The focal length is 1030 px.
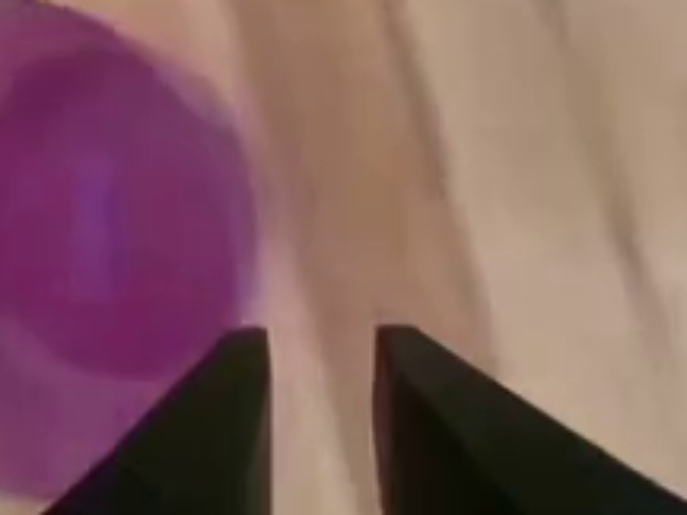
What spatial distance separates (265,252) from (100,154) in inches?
2.03

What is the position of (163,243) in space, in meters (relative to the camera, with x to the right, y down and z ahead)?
(-0.047, -0.004, 0.268)

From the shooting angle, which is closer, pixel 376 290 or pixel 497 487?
pixel 497 487

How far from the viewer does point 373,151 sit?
0.817 ft

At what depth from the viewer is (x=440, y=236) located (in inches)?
9.82

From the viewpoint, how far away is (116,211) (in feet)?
0.885

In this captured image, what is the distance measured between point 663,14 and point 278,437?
138 mm

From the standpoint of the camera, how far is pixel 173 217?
0.871 ft

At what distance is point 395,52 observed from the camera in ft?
0.797

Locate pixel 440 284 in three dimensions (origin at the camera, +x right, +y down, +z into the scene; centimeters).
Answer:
(2.2, 0.6, 25.2)

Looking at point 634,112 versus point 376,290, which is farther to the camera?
point 376,290

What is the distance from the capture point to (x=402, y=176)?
24.9cm

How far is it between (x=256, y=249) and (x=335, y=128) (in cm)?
3.7

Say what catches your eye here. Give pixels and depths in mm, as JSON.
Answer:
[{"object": "purple bowl", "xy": [33, 240], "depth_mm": 278}]

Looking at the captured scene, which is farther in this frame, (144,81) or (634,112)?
(144,81)

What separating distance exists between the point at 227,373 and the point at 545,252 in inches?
6.34

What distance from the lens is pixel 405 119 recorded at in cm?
24.5

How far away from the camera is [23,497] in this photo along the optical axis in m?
0.295
